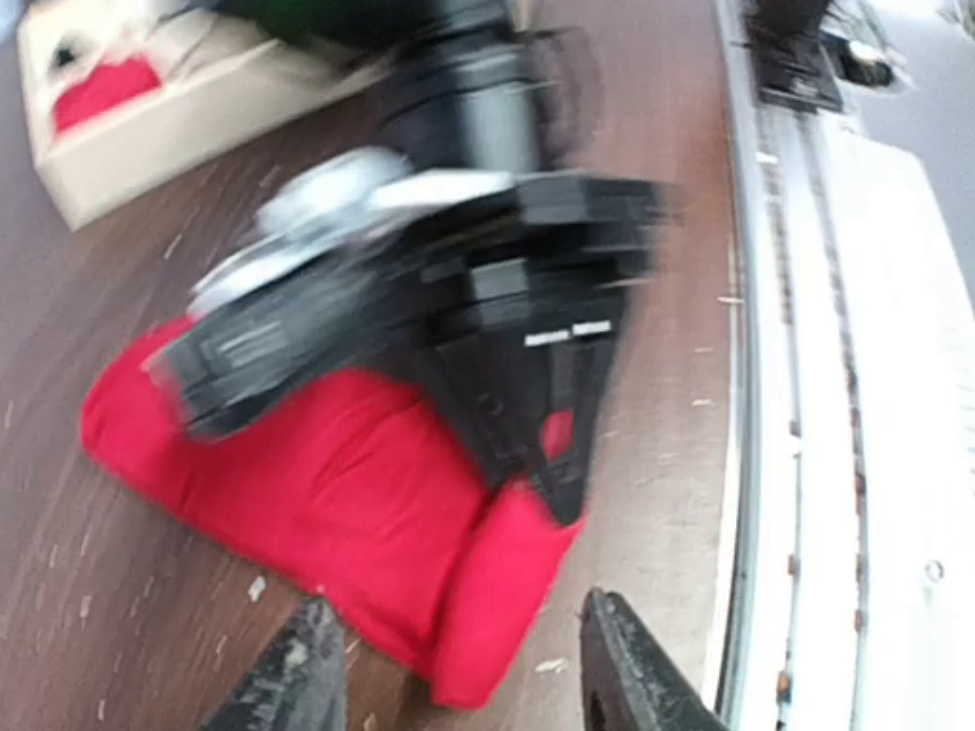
### How far to the side of the end effector does the sock at (x=341, y=487) lie? (Unit: centimetres) Leave out the unit. Use signs: + is left.
4.1

### How far ahead along the tool axis is the sock at (x=341, y=487) from the TCP? (Unit: centimetres) Leave out the unit.
9.8

